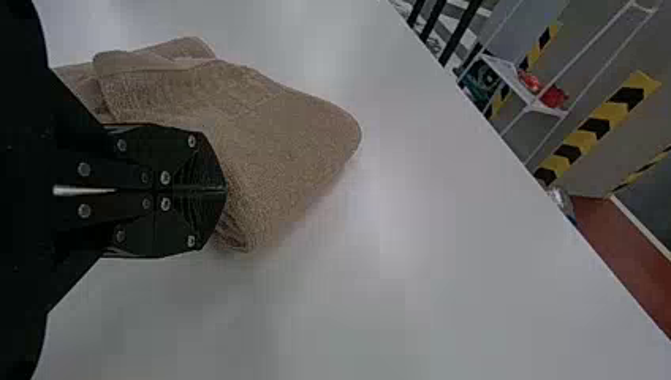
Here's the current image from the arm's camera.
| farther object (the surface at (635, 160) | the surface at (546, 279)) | the surface at (635, 160) |
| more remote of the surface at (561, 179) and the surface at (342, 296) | the surface at (561, 179) |
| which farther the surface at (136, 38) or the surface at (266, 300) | the surface at (136, 38) |
